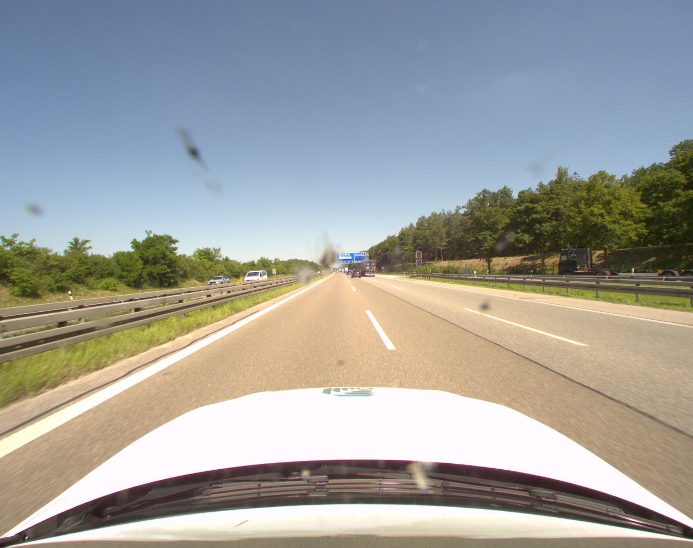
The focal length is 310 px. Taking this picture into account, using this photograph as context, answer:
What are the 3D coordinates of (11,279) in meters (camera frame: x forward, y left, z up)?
(31.36, 33.68, -0.54)

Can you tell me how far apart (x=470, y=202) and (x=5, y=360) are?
61.8 metres

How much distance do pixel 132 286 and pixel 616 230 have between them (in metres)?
64.8

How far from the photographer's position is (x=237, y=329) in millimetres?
8318

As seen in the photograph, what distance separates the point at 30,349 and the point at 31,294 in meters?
38.6

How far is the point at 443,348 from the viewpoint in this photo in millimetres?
5947

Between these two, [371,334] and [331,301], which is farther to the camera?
[331,301]

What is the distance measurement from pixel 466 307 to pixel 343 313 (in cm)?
482

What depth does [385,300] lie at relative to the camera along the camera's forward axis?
1540 centimetres

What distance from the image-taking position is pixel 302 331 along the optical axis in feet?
25.9

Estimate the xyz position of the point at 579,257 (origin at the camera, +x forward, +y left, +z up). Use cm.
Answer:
(3711, -2725, 189)

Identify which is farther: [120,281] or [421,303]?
[120,281]

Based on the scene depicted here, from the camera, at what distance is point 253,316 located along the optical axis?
10.7 metres

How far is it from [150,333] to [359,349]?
4.56 meters

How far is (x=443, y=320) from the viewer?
9.20m

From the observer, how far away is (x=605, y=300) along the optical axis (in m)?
13.8

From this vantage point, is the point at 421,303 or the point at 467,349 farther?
the point at 421,303

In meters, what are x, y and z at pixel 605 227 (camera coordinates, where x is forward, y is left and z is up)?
(39.98, -32.69, 5.87)

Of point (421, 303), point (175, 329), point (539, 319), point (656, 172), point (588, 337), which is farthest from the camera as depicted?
point (656, 172)

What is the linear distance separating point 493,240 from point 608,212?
18.6 meters

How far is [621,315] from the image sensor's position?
969 centimetres

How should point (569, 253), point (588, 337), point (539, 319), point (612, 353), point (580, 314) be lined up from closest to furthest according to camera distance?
point (612, 353)
point (588, 337)
point (539, 319)
point (580, 314)
point (569, 253)

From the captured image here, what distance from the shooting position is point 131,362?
5371mm
